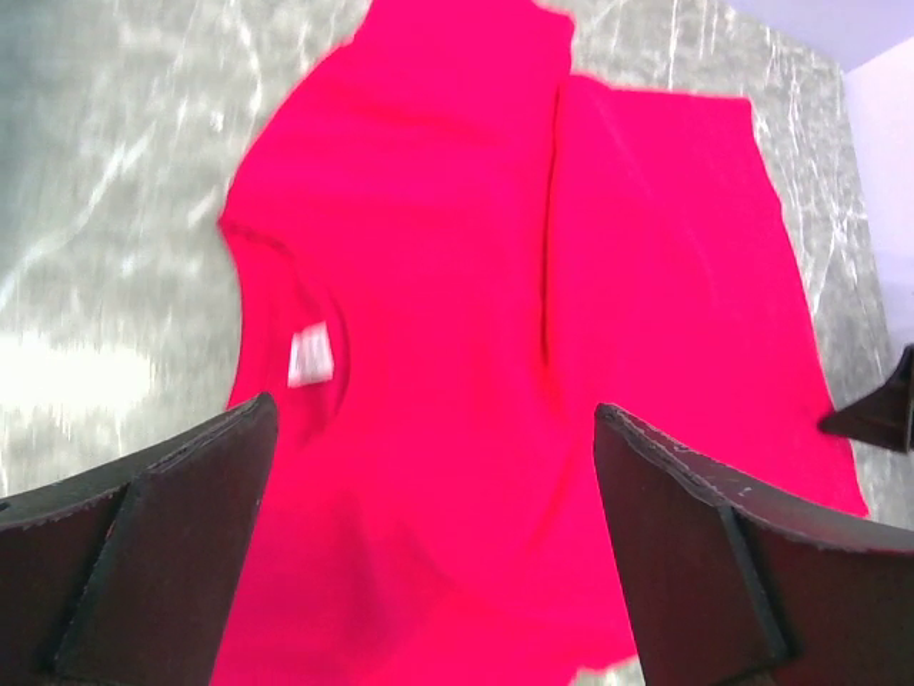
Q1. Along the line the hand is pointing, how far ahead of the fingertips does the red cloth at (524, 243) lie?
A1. approximately 247 mm

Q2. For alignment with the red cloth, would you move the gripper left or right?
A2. right

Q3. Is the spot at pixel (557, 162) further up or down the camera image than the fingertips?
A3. up

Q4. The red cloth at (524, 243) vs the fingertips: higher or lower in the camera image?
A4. higher

